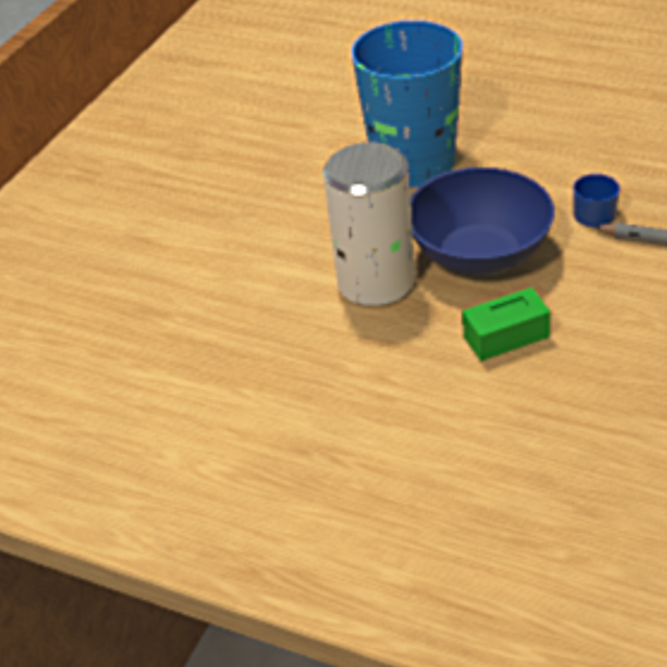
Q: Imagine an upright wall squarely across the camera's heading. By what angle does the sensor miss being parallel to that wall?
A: 43 deg
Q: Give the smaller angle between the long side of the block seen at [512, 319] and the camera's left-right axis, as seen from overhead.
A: 21 deg
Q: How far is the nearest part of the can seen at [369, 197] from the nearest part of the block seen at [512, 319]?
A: 6.6 centimeters
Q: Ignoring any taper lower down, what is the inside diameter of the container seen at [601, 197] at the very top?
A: 3.8 centimeters
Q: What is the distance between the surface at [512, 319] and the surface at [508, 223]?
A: 14.5 centimeters
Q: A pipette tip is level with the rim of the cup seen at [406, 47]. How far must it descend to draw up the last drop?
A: 11.9 centimeters
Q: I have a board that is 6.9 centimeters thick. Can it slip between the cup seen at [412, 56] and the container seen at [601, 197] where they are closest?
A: Yes
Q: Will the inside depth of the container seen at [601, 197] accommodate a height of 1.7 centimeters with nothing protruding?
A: Yes
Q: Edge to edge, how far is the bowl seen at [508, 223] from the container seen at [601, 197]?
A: 3.3 centimeters
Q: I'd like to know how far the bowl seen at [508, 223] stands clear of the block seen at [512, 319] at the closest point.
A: 2.9 centimeters
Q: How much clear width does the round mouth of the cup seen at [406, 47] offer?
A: 9.4 centimeters
